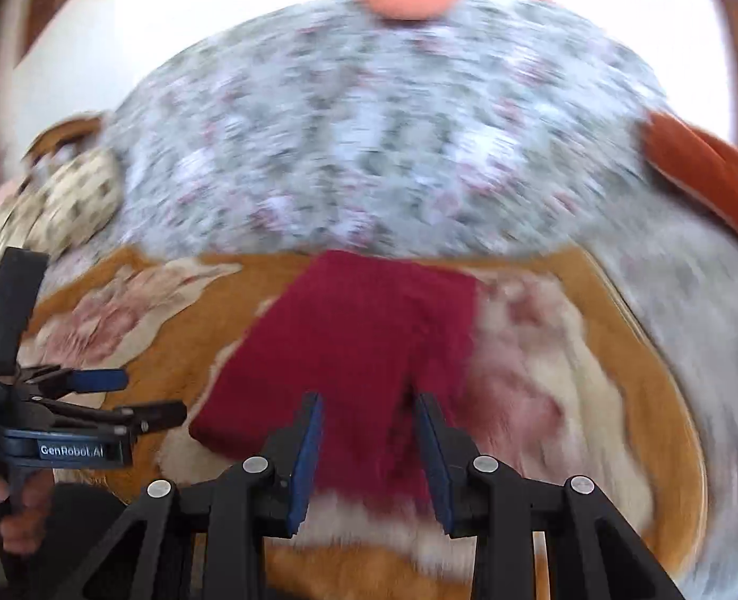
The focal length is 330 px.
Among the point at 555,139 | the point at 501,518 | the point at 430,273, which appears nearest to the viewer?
the point at 501,518

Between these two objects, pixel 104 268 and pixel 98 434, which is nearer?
pixel 98 434

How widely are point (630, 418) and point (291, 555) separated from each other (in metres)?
0.261

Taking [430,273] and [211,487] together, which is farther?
[430,273]

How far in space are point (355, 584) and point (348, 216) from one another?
1.665 ft

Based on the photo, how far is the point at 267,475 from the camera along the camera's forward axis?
0.070 m

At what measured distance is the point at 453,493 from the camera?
0.220ft

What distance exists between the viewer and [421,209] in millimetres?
510

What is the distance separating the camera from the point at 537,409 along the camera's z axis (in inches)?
8.91

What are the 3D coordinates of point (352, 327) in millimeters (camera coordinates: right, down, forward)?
(-12, 21, 242)

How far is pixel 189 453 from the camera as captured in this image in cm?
22.0

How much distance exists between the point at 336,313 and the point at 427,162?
357mm

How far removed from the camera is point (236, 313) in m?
0.406

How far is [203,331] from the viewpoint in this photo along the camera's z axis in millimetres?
374

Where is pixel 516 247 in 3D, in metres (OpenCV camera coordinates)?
(0.235, -0.086, 0.484)

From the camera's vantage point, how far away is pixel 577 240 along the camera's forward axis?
43.4 cm

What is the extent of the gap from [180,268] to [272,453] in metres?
0.613

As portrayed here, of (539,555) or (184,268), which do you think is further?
(184,268)

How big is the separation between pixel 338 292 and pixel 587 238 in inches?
15.53

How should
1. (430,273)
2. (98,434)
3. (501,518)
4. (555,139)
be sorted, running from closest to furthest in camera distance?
(501,518) → (98,434) → (430,273) → (555,139)

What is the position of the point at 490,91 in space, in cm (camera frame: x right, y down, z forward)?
(20.7, -35.8, 44.9)

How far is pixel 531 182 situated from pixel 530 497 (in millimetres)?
508

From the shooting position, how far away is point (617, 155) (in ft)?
1.301
